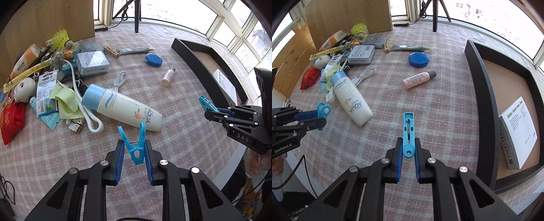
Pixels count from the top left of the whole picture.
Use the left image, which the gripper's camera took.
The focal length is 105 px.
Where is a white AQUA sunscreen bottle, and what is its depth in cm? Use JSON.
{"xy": [122, 107], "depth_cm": 15.9}
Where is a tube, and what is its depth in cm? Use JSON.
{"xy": [134, 50], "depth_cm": 25.7}
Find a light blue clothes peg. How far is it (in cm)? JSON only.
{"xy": [141, 142], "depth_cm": 11.4}
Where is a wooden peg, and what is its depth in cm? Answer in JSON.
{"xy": [111, 51], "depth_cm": 24.5}
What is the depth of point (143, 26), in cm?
37.3
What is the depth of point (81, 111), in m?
0.157
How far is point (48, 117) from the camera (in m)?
0.157
